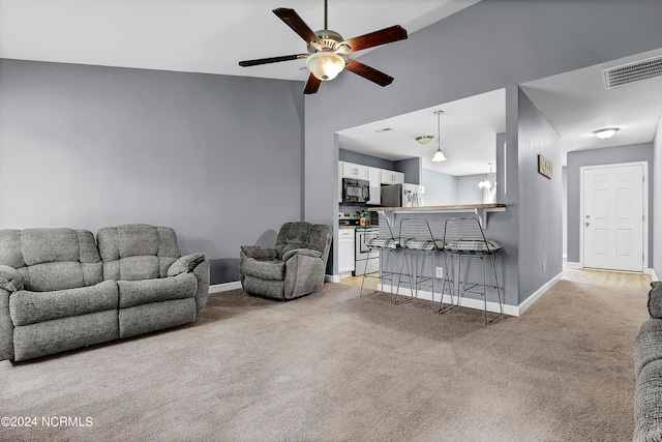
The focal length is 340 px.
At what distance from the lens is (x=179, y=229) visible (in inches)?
168

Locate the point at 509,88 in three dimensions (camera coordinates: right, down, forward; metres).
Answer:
(1.81, -1.35, 3.41)

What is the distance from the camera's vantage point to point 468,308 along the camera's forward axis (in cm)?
369

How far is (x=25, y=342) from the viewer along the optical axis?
2.29 metres

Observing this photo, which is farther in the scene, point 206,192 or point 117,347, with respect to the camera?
point 206,192

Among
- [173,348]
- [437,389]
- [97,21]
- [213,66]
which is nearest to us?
[437,389]

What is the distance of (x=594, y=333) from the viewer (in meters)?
2.91

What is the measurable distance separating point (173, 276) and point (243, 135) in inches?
97.3

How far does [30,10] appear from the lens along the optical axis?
9.46 ft

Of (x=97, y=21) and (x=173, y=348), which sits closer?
(x=173, y=348)

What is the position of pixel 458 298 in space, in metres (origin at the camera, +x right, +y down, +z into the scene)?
(1.46, 0.89, 3.83)

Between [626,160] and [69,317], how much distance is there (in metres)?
8.47

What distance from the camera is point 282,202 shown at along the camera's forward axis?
5.23 m

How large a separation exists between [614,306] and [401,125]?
3.36 metres

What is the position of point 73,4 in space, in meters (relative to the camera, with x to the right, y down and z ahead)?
(-2.21, -1.85, 2.88)

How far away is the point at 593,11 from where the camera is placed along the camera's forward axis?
114 inches

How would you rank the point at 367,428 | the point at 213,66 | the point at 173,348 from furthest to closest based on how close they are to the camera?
the point at 213,66, the point at 173,348, the point at 367,428

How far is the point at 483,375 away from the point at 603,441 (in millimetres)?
683

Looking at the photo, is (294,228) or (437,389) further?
(294,228)

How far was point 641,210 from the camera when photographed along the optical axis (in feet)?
19.8

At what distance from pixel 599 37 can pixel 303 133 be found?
381 centimetres

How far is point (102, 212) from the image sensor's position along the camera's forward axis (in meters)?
3.78

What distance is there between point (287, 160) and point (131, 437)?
423cm
